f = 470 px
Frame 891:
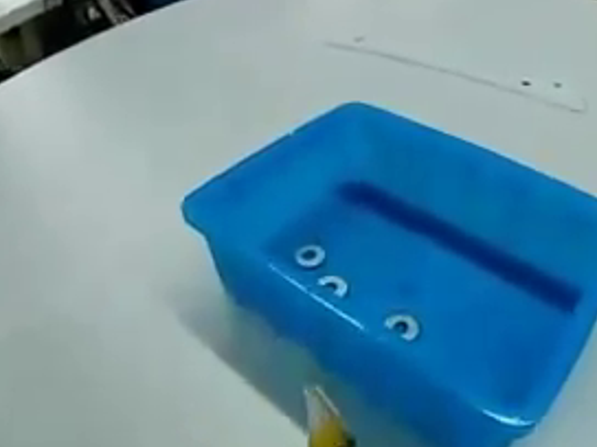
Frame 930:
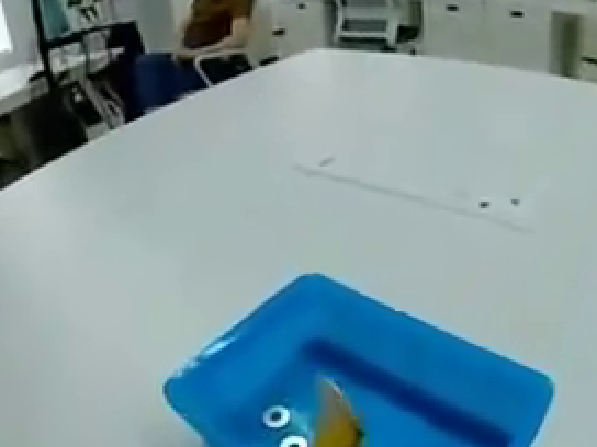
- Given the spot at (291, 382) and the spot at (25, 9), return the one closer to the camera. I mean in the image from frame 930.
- The spot at (291, 382)
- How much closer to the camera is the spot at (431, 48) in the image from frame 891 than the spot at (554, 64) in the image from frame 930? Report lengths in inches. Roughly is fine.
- 64 inches
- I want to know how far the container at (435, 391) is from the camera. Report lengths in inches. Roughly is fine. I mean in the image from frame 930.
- 10 inches
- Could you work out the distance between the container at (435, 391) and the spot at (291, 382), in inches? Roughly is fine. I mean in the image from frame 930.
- 4 inches
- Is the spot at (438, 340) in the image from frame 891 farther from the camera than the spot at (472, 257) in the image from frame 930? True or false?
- False
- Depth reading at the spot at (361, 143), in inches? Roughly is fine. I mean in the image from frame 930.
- 23 inches
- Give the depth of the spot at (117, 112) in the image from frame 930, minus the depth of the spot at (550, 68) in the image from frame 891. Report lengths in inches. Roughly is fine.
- 70 inches
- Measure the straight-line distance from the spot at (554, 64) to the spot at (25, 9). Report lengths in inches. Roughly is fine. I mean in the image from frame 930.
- 165 inches
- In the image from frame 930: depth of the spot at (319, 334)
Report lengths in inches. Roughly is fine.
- 12 inches
